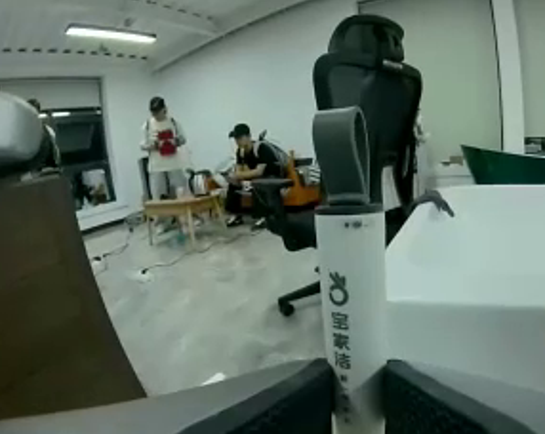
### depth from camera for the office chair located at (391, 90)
It's roughly 83 centimetres from the lens.

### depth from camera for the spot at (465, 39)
It's roughly 225 centimetres from the lens.

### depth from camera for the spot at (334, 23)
It's roughly 302 centimetres from the lens.

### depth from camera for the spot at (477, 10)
It's roughly 208 centimetres from the lens.

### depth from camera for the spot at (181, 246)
It's roughly 275 centimetres from the lens.

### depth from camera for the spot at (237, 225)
It's roughly 327 centimetres from the lens.

